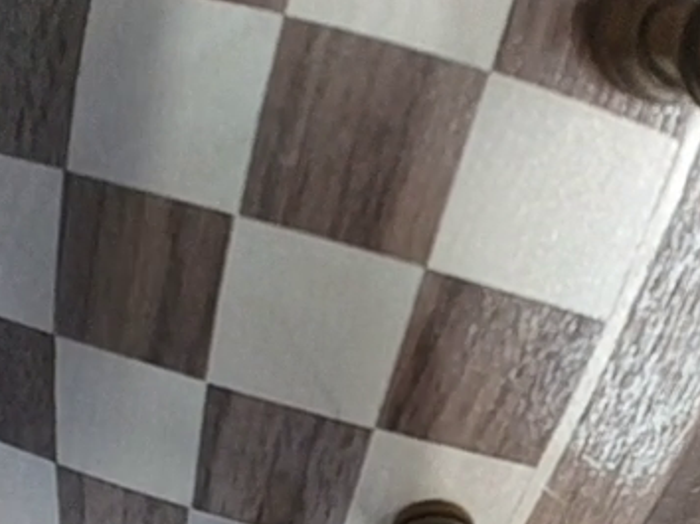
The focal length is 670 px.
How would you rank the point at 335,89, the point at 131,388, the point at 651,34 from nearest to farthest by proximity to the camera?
the point at 651,34 < the point at 335,89 < the point at 131,388

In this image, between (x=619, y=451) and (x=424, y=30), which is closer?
(x=424, y=30)

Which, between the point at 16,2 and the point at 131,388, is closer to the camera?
the point at 16,2

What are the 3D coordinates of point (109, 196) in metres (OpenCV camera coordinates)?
(-0.038, -0.011, 0.102)

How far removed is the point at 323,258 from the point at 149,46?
0.041 metres

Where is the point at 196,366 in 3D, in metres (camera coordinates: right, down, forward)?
(-0.026, 0.017, 0.111)

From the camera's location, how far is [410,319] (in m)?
0.103

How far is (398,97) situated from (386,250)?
23 millimetres

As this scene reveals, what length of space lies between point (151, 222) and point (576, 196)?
0.065 metres

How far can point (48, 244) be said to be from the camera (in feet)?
0.348

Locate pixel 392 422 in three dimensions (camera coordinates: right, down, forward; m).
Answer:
(0.007, 0.027, 0.110)

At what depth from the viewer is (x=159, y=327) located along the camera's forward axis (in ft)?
0.358

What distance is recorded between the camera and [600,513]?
0.369 ft

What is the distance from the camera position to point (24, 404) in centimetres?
11.9

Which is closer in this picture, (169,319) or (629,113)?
(629,113)

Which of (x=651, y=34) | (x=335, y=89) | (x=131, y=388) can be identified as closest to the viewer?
(x=651, y=34)

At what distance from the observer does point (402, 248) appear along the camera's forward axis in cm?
9.9

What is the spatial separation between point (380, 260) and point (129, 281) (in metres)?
0.042

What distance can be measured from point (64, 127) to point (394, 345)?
6.3 centimetres

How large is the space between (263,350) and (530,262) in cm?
4.5

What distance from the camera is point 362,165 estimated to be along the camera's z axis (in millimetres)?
95

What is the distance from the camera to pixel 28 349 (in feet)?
0.376

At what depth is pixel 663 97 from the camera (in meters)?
0.083
